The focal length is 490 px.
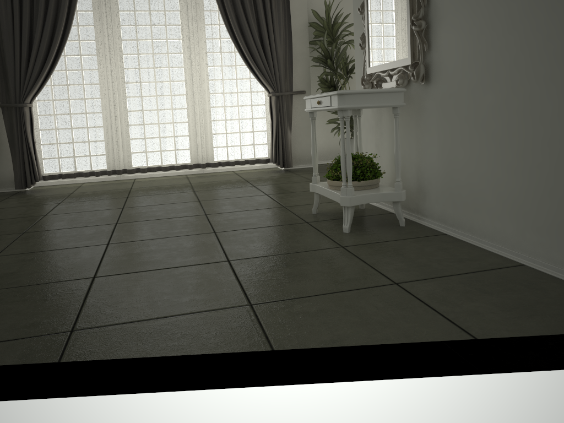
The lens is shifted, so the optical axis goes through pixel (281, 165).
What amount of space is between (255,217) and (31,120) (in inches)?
130

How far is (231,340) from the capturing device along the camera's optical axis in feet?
4.95

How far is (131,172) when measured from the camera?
5.61m

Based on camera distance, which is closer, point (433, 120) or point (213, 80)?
point (433, 120)

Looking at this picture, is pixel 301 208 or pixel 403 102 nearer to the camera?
pixel 403 102

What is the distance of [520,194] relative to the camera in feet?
6.90

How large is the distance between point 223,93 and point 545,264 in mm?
4411

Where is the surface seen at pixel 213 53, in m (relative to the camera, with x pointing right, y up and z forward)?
(-0.80, 1.32, 5.74)

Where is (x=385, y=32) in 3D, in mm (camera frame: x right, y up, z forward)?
(653, 843, 3074)

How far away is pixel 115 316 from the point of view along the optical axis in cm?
174

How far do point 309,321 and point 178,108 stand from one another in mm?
4501

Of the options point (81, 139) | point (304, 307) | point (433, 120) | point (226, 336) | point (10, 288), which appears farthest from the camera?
point (81, 139)

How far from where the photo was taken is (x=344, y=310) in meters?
1.69

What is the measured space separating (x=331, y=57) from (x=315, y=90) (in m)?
0.80

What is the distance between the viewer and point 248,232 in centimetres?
290

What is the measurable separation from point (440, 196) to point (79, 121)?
428 centimetres

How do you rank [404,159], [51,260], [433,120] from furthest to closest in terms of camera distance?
[404,159]
[433,120]
[51,260]

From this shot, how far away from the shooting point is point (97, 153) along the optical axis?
18.1 ft

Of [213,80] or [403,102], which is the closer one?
[403,102]

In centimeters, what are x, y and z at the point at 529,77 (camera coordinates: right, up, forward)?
(102, 36, 201)

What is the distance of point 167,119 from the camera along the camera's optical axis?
5741 mm

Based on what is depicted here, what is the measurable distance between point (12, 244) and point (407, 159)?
2467 mm

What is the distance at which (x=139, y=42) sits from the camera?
18.1ft
